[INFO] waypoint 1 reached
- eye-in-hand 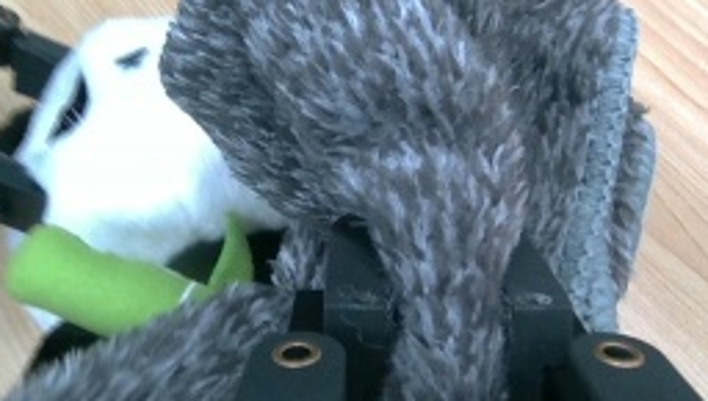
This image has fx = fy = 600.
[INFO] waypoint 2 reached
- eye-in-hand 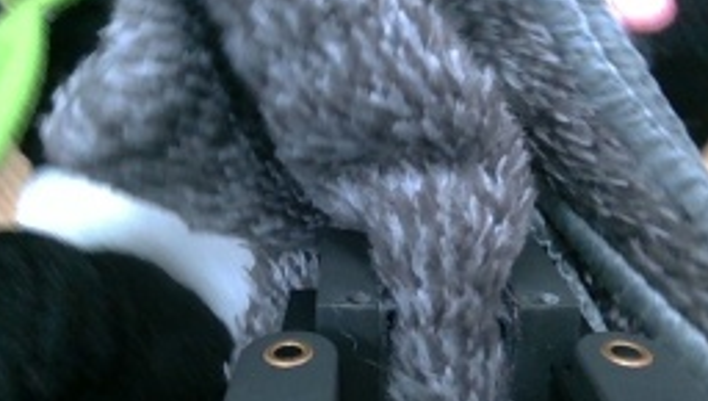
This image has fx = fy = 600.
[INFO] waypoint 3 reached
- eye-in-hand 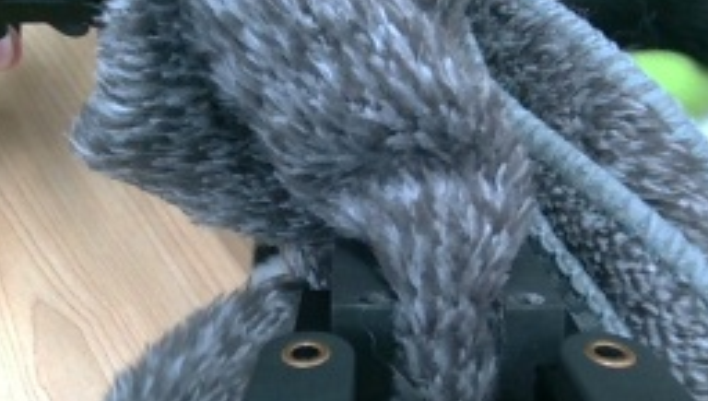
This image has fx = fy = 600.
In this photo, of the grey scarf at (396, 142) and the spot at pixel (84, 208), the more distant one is the spot at pixel (84, 208).
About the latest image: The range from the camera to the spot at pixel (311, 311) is 8.6 cm.
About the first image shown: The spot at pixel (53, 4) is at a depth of 32.6 cm.
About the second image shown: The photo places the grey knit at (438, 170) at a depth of 8.0 cm.
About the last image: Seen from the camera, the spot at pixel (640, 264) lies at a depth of 8.9 cm.
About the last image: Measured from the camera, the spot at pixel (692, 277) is 8.6 cm away.
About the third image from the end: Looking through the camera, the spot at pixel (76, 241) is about 14.2 cm away.
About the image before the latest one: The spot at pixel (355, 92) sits 7.9 cm from the camera.
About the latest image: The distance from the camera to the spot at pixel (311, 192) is 8.7 cm.
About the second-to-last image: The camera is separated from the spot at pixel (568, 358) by 7.3 cm.
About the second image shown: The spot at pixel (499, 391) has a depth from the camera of 7.5 cm.
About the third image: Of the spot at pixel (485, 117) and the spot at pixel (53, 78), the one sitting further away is the spot at pixel (53, 78).
